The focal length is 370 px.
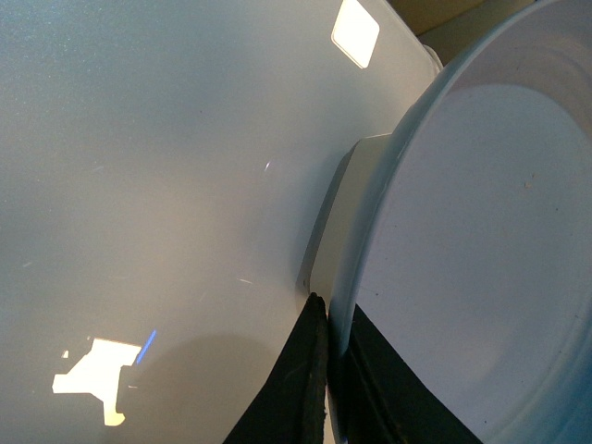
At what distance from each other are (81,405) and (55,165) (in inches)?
8.24

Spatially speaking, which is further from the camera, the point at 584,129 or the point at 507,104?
the point at 584,129

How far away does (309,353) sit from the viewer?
7.5cm

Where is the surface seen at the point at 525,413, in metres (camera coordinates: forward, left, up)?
(0.173, -0.109, -0.088)

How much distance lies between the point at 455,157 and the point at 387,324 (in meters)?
0.06

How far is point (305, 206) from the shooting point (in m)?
0.46

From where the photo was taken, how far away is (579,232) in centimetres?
16.9

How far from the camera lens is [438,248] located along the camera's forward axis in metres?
0.13

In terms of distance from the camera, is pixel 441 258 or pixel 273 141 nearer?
pixel 441 258

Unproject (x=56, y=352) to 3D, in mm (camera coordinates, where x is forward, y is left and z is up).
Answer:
(309, 202, -106)

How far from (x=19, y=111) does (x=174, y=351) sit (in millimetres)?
250

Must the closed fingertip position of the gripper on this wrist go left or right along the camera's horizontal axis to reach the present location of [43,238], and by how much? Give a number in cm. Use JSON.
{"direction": "left", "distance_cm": 21.8}

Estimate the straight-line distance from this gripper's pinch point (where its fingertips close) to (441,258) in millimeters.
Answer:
55

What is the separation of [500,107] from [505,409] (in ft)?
0.44

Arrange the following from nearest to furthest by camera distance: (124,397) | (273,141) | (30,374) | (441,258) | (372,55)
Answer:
(441,258)
(30,374)
(124,397)
(273,141)
(372,55)

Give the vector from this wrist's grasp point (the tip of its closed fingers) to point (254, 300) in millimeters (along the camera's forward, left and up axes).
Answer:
(322, 56, -62)

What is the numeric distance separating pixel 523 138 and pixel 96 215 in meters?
0.32

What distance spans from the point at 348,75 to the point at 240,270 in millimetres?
302

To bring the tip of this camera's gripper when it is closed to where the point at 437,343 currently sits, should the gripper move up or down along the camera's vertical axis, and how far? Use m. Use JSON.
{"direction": "down", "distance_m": 0.023}

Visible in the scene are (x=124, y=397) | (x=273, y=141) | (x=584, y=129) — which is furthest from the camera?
(x=273, y=141)

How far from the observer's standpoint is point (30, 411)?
298 mm

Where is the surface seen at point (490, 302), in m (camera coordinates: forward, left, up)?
(0.153, -0.082, -0.032)

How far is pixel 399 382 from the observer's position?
6.9 centimetres

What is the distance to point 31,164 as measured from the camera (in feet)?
0.97

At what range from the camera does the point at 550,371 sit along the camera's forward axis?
0.18 meters

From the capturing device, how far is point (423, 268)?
0.425 ft

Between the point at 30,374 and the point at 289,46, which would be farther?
the point at 289,46
